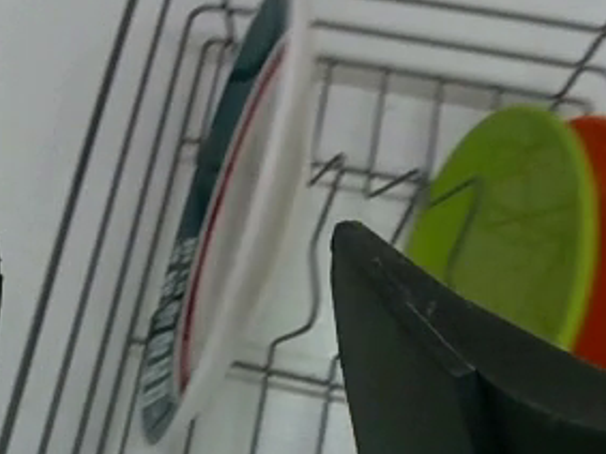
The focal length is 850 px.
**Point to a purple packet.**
not visible

**Where in the image do you see the rack, and how far from the camera (in mm)?**
116,386, 434 millimetres

